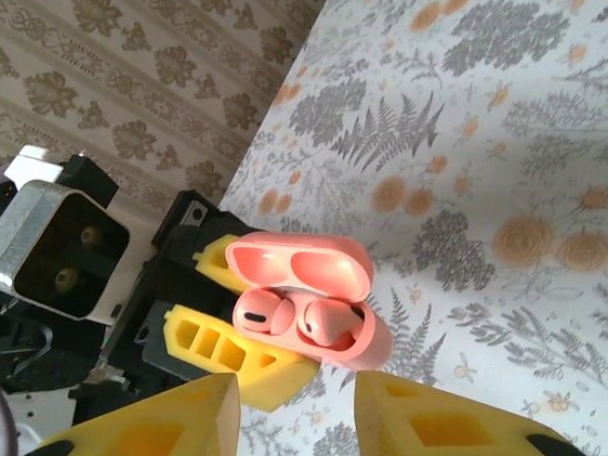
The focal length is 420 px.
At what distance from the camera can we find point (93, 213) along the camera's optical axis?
0.157m

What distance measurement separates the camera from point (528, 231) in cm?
31.2

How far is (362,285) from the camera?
132 millimetres

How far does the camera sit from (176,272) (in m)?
0.198

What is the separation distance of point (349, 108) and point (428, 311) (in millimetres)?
304

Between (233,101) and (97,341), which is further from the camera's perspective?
(233,101)

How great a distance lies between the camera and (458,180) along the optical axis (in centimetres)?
37.6

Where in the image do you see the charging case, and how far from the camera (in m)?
(311, 296), 0.149 m

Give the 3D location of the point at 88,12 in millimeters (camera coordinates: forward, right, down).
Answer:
(618, -323, -323)

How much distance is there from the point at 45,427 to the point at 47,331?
0.208 m

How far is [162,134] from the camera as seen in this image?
716 millimetres

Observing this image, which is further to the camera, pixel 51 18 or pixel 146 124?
pixel 146 124

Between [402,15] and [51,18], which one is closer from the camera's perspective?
[402,15]

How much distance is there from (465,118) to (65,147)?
0.577 m

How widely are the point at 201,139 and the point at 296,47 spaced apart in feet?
0.851

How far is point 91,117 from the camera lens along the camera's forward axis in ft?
2.138

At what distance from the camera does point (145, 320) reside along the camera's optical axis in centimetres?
18.1

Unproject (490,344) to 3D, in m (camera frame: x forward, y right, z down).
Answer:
(0.298, 0.131, 0.082)
